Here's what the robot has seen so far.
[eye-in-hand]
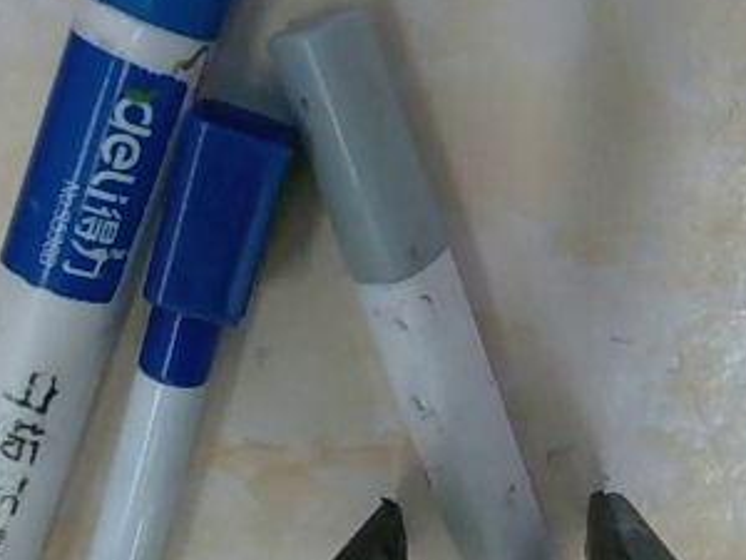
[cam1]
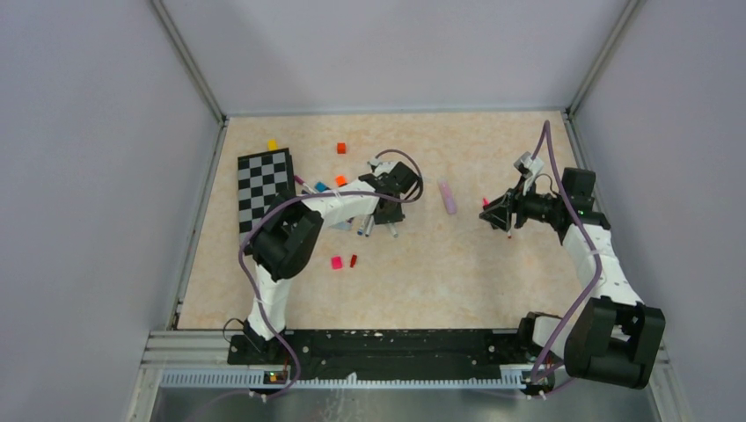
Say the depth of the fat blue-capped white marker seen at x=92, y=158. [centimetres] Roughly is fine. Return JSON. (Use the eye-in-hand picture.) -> {"value_cm": 12}
